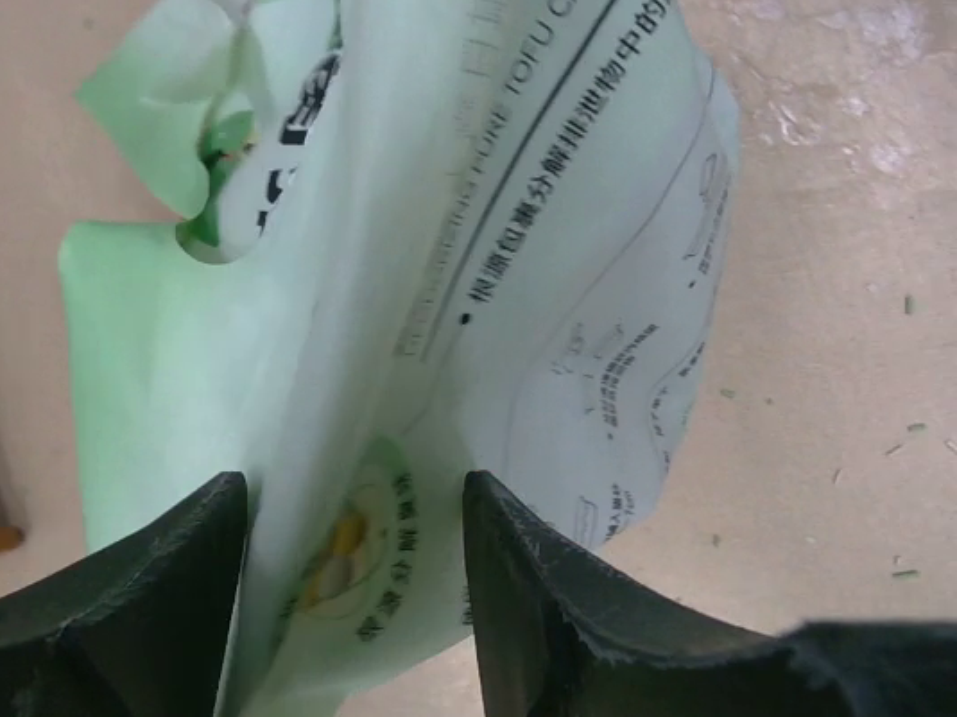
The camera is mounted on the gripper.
Which way is the light green printed plastic bag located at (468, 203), left or right of the gripper jaws? Use a full sentence.
Answer: In the photo, the light green printed plastic bag is found to the right of the gripper.
what's the forward distance to the light green printed plastic bag from the fingertips along the tool axis
Report lengths in centimetres. Use a full sentence.
Answer: The along-axis distance from the fingertips to the light green printed plastic bag works out to 2.0 cm.
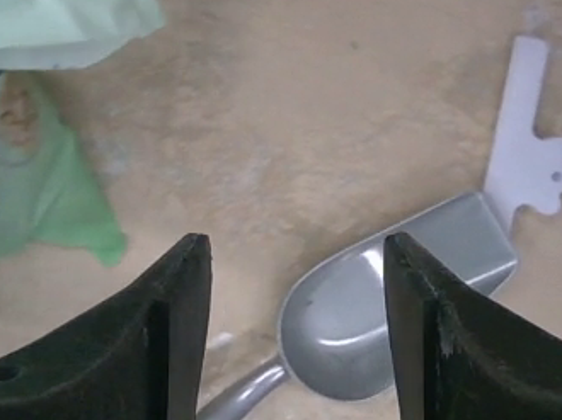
Which way is the scoop located at (331, 327), left or right of the gripper jaws? Use a full sentence.
Answer: In the photo, the scoop located at (331, 327) is found to the right of the gripper.
what's the forward distance to the scoop located at (331, 327) from the fingertips along the tool axis
Report lengths in centimetres. Use a full sentence.
Answer: The along-axis distance from the fingertips to the scoop located at (331, 327) works out to 9.5 cm.
